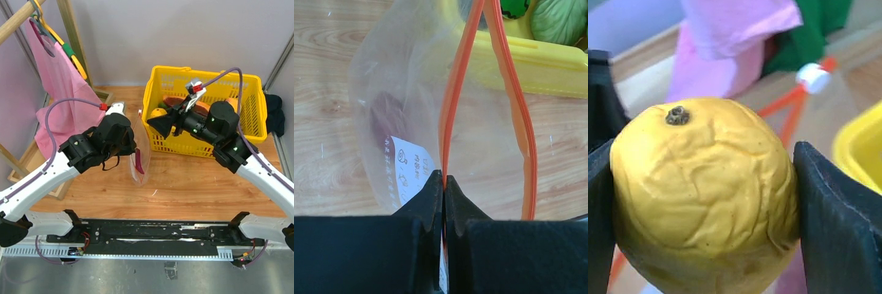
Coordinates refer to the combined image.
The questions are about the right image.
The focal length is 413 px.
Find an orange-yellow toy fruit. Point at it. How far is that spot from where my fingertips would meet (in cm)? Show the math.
Where the fingertips would meet: at (710, 151), depth ~ 14.9 cm
Orange-yellow toy fruit: at (700, 185), depth ~ 10.8 cm
Ahead = object depth - fingertip depth = 10.8 - 14.9 = -4.1 cm
Right of the fingertips ~ -0.1 cm
Down from the fingertips ~ 0.3 cm
Distance = sqrt(ahead**2 + right**2 + down**2) = sqrt((-4.1)**2 + (-0.1)**2 + 0.3**2) = 4.1 cm
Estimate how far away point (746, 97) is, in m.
0.591
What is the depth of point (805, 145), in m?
0.141
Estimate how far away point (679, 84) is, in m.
0.710
